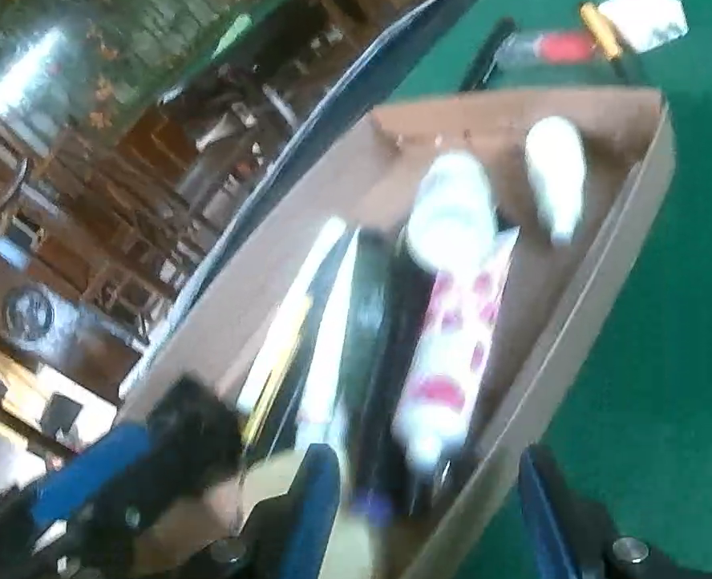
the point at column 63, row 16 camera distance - 208.4 centimeters
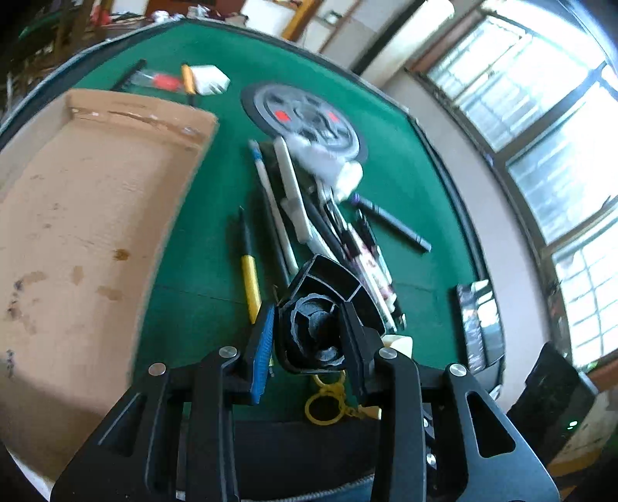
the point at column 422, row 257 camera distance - 31.2 centimeters
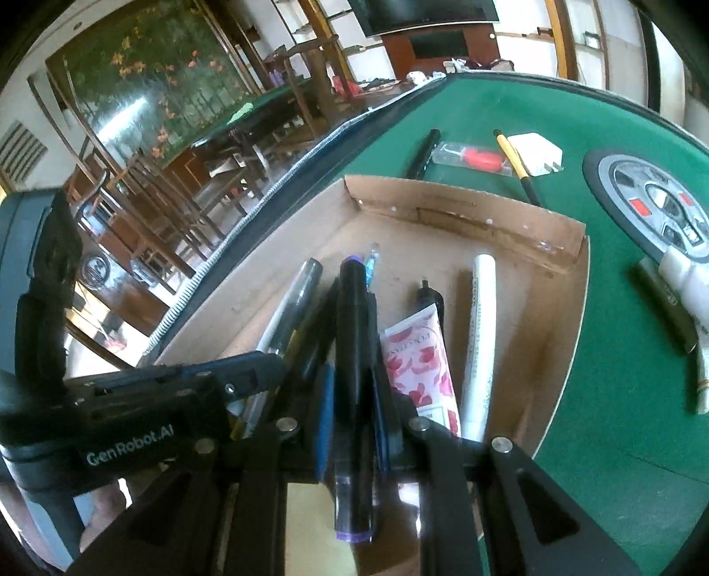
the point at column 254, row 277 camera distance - 20.6 centimeters
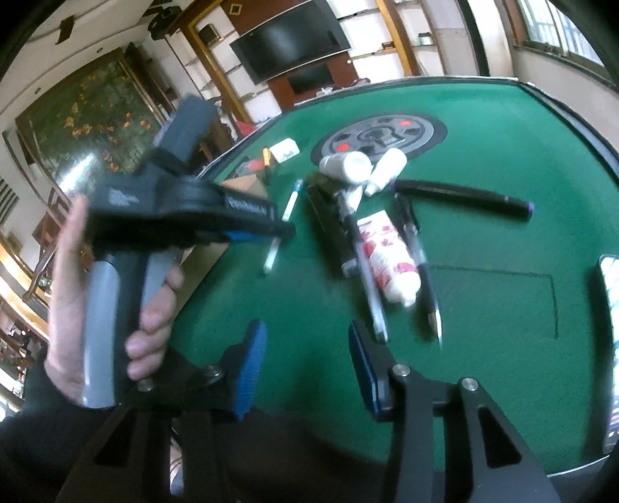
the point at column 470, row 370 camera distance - 10.1 centimeters
